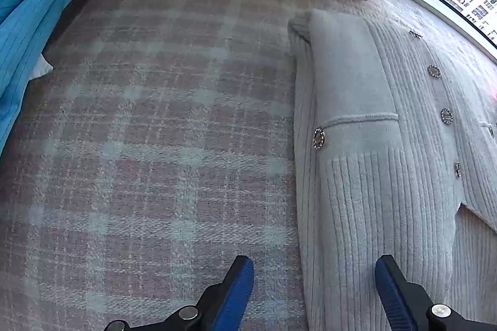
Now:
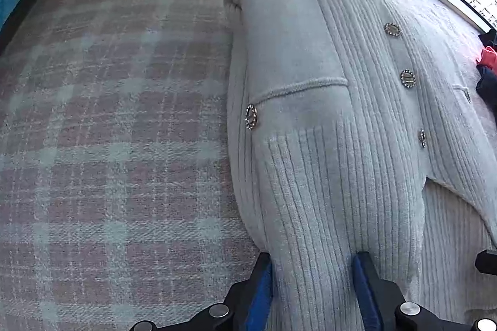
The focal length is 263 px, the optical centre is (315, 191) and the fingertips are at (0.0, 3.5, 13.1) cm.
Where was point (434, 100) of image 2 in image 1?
[466, 136]
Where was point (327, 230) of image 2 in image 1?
[375, 241]
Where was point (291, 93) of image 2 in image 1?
[353, 122]
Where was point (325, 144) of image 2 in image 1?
[379, 166]
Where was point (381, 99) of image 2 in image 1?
[424, 132]
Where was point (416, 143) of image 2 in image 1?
[452, 172]
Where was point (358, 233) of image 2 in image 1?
[406, 246]
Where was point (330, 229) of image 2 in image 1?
[379, 239]
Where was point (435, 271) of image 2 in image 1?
[460, 286]
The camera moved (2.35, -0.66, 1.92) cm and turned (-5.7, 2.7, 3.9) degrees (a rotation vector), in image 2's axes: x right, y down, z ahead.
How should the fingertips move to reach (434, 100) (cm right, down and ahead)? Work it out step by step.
In image 1: (466, 136)
Lens distortion: too large to triangulate
Estimated depth ≈ 15.2 cm
Right of the camera ≈ 7.8 cm
Down from the camera ≈ -5.9 cm
Offset = (right, down, depth) - fingertips = (7.8, -5.9, 15.2) - (0.0, 3.5, 13.1) = (7.8, -9.4, 2.1) cm
Is that point where the fingertips would close? no
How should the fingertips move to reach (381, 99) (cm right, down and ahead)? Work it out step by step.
In image 1: (424, 132)
Lens distortion: too large to triangulate
Estimated depth ≈ 13.0 cm
Right of the camera ≈ 3.5 cm
Down from the camera ≈ -4.9 cm
Offset = (right, down, depth) - fingertips = (3.5, -4.9, 13.0) - (0.0, 3.5, 13.1) = (3.5, -8.4, -0.1) cm
Is that point where the fingertips would close? no
